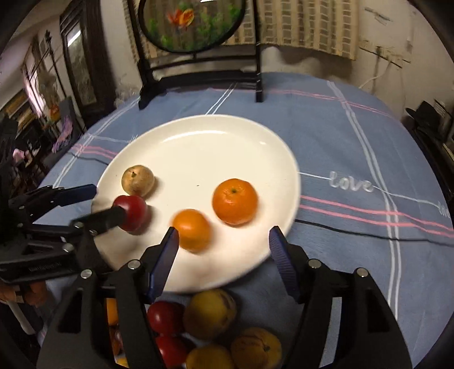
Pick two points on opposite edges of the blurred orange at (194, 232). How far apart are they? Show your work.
True span ≈ 4.1 cm
Opposite edges: (184, 209), (202, 251)
Span in the image = sqrt((202 - 184)^2 + (251 - 209)^2) = 46 px
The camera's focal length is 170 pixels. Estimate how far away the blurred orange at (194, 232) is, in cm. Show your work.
Distance = focal length * true span / span in the image = 170 * 4.1 / 46 = 15.2 cm
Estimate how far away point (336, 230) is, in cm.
15.4
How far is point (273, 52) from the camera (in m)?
0.770
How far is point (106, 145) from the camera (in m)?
0.318
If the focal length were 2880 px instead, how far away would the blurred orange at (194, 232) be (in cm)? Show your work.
Distance = focal length * true span / span in the image = 2880 * 4.1 / 46 = 256.7 cm
